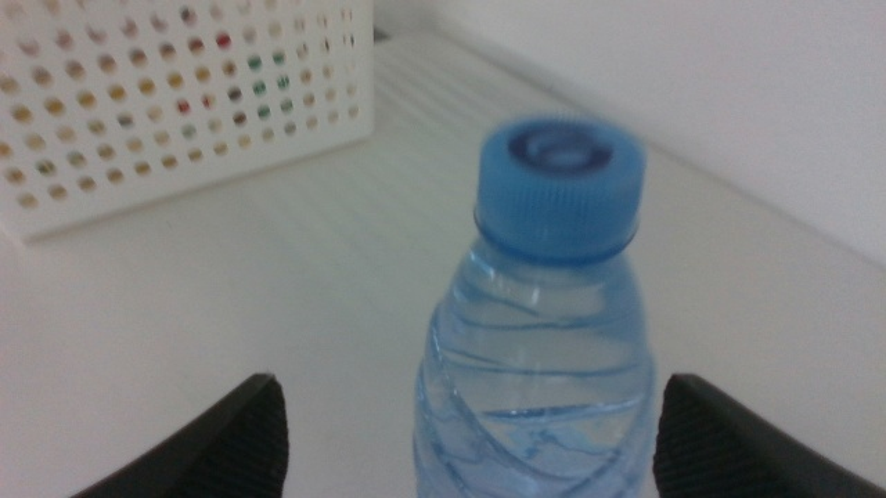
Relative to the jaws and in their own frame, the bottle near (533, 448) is 1.2 inches to the right, 3.6 inches down and 4.3 inches forward.
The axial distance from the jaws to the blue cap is 12.6 inches.
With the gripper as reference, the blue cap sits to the right.
